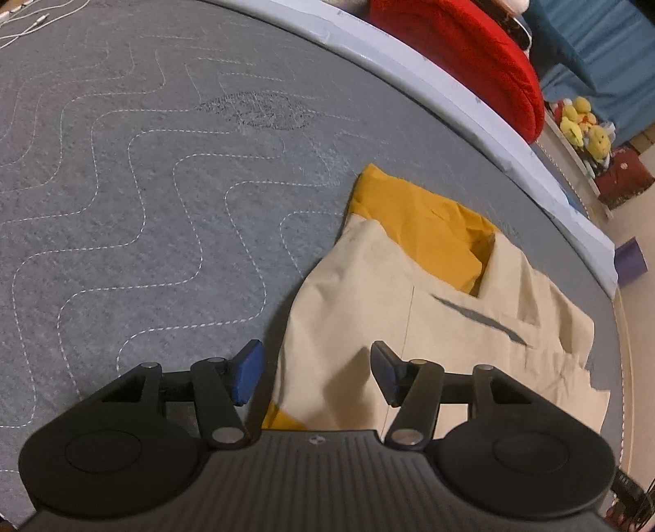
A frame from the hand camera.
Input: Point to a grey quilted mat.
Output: x=143, y=184
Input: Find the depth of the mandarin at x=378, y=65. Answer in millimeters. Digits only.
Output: no mandarin visible
